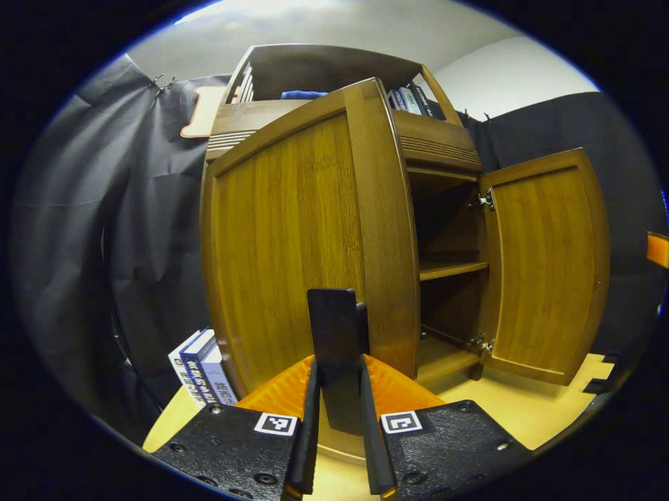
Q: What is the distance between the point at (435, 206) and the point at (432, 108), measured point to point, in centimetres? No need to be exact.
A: 35 centimetres.
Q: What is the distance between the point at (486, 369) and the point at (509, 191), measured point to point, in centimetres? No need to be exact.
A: 55 centimetres.
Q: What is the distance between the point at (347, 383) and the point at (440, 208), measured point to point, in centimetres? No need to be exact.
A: 57 centimetres.
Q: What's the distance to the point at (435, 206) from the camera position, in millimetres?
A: 562 millimetres.
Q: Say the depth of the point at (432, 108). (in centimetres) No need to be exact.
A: 49 centimetres.
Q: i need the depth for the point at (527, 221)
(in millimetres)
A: 293 millimetres.
